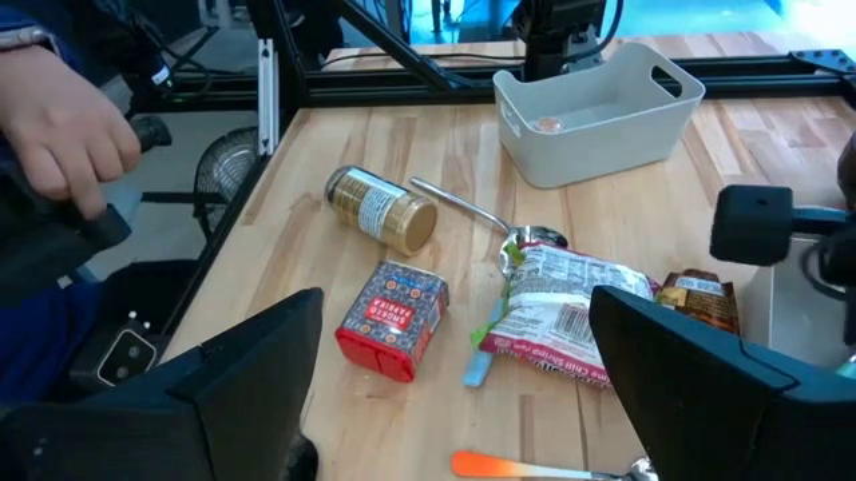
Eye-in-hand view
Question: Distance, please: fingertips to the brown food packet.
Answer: 31.0cm.

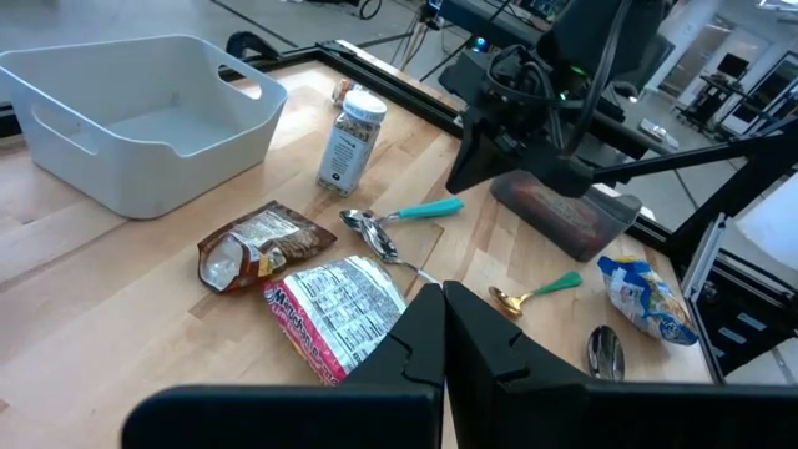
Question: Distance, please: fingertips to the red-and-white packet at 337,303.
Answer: 18.2cm.

